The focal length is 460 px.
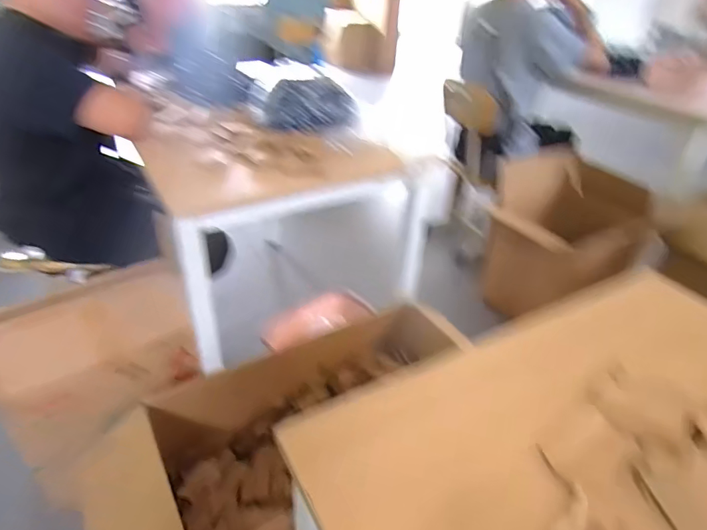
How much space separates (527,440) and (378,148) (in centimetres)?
74.7

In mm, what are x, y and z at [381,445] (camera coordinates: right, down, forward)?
(25, 167, 427)

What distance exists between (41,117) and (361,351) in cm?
112.6

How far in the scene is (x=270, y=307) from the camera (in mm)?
2100

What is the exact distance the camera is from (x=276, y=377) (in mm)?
1174

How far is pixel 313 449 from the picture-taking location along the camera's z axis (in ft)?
1.360

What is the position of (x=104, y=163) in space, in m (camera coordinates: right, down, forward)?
(-0.711, -0.291, 1.320)

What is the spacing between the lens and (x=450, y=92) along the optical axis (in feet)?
6.057

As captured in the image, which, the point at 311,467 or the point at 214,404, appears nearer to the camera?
the point at 311,467

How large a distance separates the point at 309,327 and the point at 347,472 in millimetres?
1036

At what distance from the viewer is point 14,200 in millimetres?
1242

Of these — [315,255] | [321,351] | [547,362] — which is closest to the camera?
[547,362]

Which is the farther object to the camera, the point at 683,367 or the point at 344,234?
the point at 344,234

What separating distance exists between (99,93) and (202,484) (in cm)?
89.5

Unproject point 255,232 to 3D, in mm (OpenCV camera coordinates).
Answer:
(-427, -140, 2012)

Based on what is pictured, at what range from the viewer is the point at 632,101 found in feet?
5.559

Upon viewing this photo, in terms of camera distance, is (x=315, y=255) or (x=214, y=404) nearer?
(x=214, y=404)

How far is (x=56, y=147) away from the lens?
47.46 inches

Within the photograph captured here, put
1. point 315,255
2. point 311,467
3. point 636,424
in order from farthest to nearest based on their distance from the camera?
point 315,255
point 636,424
point 311,467

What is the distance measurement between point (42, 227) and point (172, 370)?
601mm

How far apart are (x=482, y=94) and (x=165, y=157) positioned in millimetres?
1232

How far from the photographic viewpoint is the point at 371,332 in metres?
1.243

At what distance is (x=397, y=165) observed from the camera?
1.085 meters
